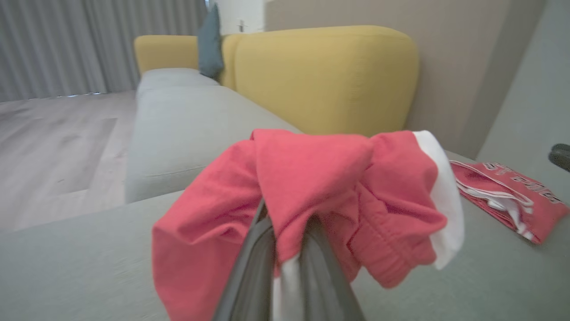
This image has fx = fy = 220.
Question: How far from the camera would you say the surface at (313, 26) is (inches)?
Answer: 45.9 inches

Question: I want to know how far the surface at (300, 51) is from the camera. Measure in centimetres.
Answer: 79.4 centimetres

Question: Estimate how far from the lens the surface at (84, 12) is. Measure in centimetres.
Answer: 239.0 centimetres

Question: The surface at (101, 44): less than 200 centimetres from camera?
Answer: No

